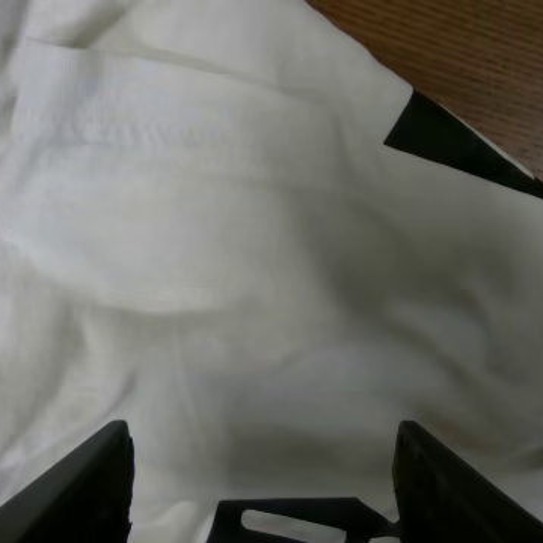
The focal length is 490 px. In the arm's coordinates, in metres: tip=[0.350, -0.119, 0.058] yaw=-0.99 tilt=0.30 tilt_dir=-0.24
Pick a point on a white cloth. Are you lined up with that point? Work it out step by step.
White cloth: at (151, 249)
Spot straight below the gripper: (222, 332)
Gap right in the picture ≈ -0.021 m
Gap up in the picture ≈ 0.027 m
Picture right, in the arm's axes = (cos(yaw), sin(yaw)) = (cos(-0.99), sin(-0.99)) = (0.549, -0.836)
Picture up, in the arm's axes = (-sin(yaw), cos(yaw)) = (0.836, 0.549)
Move = gap right × picture right + gap up × picture up = -0.021 × (0.549, -0.836) + 0.027 × (0.836, 0.549) = (0.011, 0.032) m
New position = tip + move = (0.350, -0.119) + (0.011, 0.032) = (0.361, -0.087) m
Length of the move = √(0.011² + 0.032²) = 0.034 m
Lined up (within 0.02 m)? 0.034 ≥ 0.02, so no
